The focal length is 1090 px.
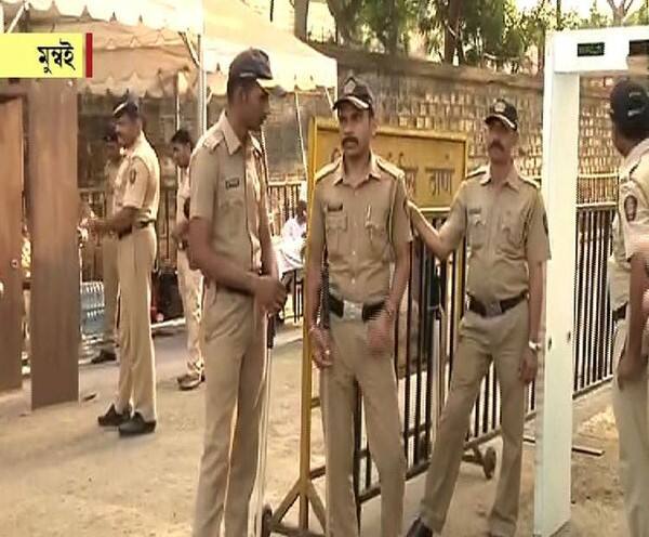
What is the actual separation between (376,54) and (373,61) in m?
0.23

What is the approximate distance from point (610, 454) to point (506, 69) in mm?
17063

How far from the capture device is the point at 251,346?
4.48 metres

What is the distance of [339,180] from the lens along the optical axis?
4492mm

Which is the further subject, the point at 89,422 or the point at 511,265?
the point at 89,422

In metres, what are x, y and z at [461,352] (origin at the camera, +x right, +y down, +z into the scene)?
(0.63, 0.39, 5.00)

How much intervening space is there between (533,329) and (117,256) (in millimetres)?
3264

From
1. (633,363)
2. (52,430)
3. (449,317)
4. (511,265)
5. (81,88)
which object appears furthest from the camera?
(81,88)

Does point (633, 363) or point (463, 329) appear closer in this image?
point (633, 363)

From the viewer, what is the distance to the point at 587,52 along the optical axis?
473 cm

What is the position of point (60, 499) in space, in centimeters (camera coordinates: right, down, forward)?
(-139, 121, 571)

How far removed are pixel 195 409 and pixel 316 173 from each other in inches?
133

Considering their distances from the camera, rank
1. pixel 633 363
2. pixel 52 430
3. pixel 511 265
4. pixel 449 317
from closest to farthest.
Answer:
pixel 633 363 → pixel 511 265 → pixel 449 317 → pixel 52 430

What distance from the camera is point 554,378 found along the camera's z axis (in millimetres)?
5094

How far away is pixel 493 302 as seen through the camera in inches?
194

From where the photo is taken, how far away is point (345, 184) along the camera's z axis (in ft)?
14.7

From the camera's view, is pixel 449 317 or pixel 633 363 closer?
pixel 633 363

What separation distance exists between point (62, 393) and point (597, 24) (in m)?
24.2

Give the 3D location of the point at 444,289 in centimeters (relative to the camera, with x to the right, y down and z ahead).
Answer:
(62, 11, 568)

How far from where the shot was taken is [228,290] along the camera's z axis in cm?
437

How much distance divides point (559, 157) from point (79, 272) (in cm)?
438

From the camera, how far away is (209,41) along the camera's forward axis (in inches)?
407

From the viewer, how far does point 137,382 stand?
6.90m
